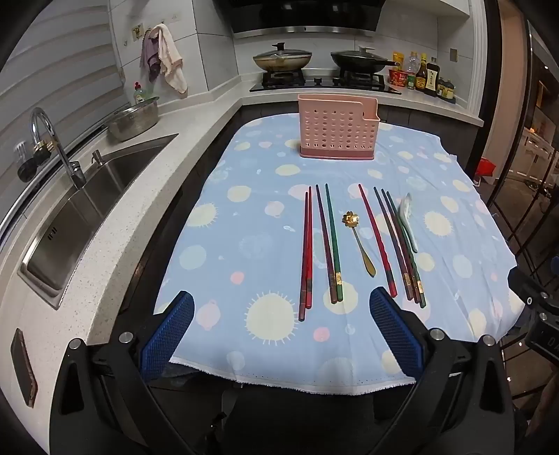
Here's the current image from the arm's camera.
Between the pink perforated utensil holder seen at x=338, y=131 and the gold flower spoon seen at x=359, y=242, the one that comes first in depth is the gold flower spoon.
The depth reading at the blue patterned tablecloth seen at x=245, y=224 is 0.362 m.
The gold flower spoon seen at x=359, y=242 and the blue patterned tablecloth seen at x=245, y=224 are 0.190 m apart.
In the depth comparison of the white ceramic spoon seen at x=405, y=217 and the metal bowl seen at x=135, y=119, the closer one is the white ceramic spoon.
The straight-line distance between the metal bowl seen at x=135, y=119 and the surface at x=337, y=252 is 0.869 m.
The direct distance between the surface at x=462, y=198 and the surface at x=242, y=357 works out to 0.539 m.
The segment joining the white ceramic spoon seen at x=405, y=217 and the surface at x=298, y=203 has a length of 0.195 m.
